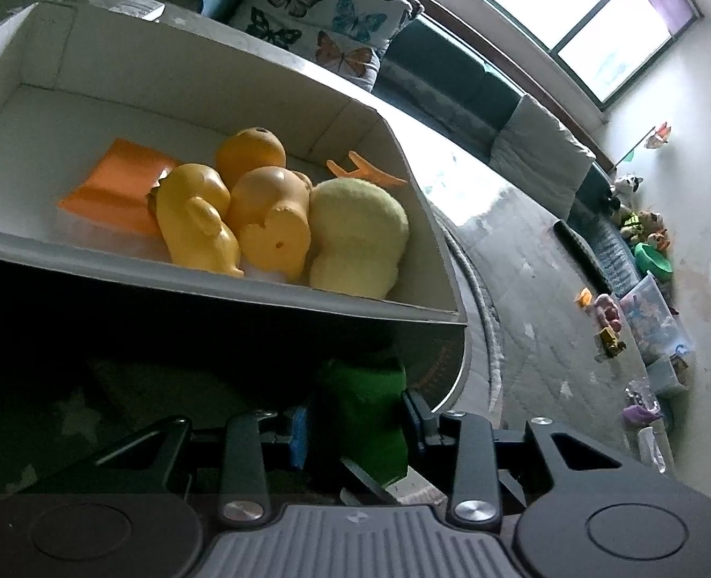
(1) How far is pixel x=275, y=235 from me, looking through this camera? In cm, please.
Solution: 18.6 cm
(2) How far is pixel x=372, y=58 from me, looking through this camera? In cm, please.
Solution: 133.6 cm
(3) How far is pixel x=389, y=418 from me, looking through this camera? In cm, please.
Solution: 14.0 cm
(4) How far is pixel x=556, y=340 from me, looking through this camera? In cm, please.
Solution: 39.1 cm
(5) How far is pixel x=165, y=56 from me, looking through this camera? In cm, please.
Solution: 20.6 cm
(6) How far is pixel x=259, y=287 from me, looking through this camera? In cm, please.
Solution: 13.0 cm
